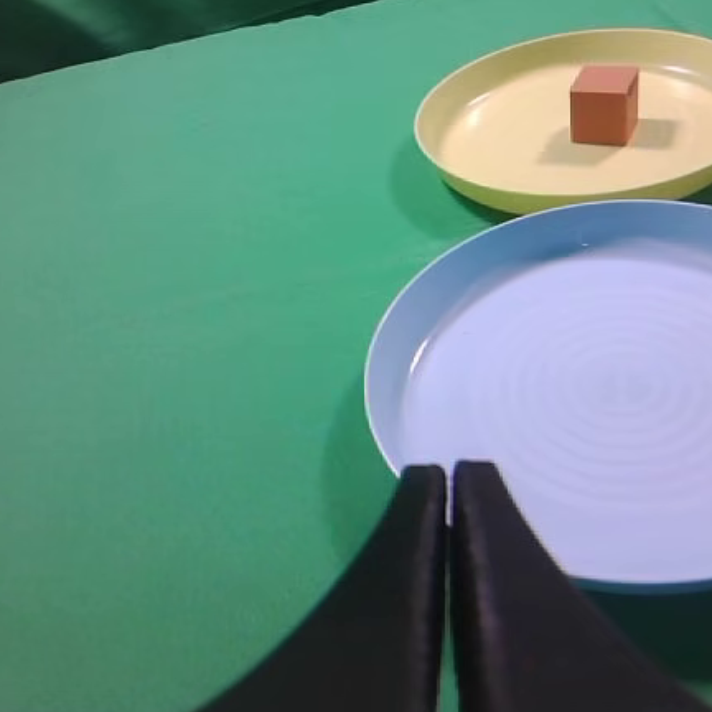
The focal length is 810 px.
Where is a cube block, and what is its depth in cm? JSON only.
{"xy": [604, 106], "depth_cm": 45.0}
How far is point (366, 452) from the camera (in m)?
0.32
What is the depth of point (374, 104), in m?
0.56
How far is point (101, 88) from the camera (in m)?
0.64
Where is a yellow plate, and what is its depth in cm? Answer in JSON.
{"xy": [488, 172], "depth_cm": 46.0}
